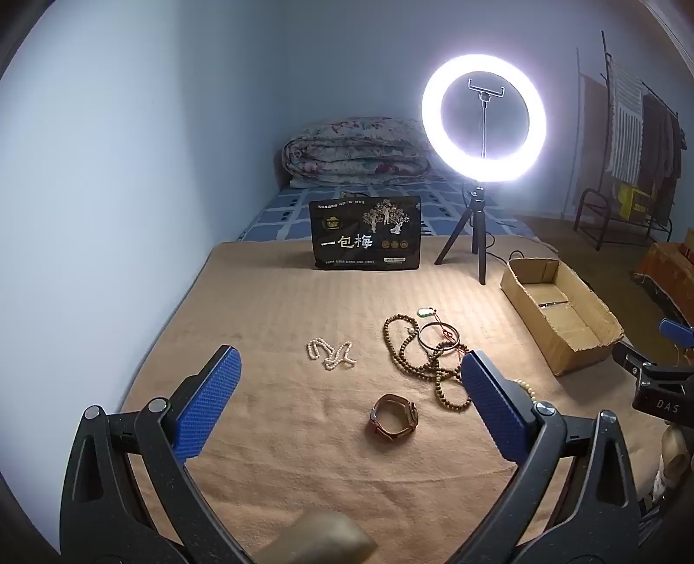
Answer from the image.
Comparing the spot at pixel x=144, y=288 and the spot at pixel x=171, y=283, the more distant object is the spot at pixel x=171, y=283.
The distance between the lens and the spot at pixel x=312, y=171 is 118.8 cm.
The spot at pixel x=241, y=470 is at a depth of 23.5 cm.
Of the spot at pixel x=214, y=454 and the spot at pixel x=534, y=134, the one sitting further away is the spot at pixel x=534, y=134.
In camera coordinates, the spot at pixel x=394, y=447 has a depth of 26.4 cm.
